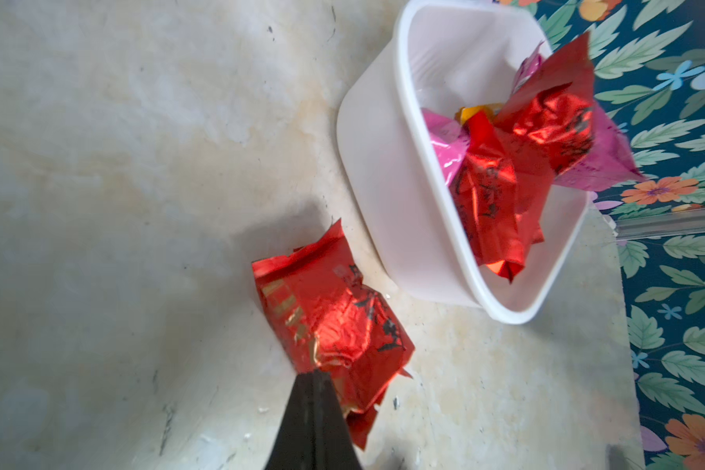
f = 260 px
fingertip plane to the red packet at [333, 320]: 0.023 metres
